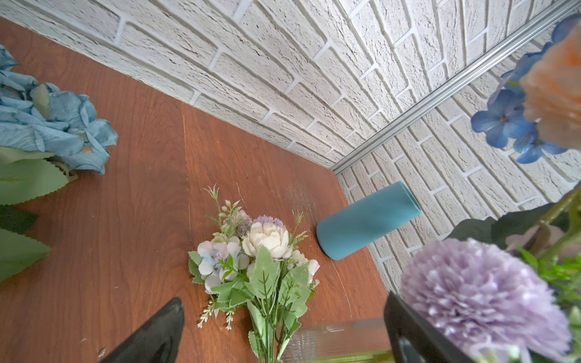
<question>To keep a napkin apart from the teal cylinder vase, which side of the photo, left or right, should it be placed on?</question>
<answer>left</answer>
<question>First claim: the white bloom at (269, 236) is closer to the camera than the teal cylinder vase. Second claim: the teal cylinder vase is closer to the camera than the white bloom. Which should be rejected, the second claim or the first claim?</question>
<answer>the second claim</answer>
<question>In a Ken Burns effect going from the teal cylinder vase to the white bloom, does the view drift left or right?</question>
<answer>left</answer>
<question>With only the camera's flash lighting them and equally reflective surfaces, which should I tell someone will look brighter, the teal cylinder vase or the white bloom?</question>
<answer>the white bloom</answer>
